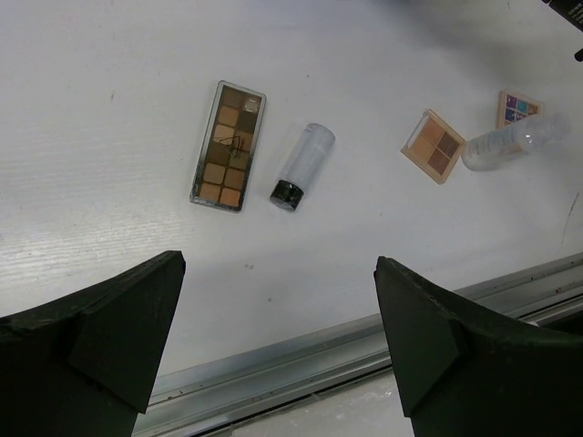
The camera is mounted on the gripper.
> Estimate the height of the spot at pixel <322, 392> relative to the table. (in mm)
0 mm
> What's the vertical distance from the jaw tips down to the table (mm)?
220 mm
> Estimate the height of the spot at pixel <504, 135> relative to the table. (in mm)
66 mm
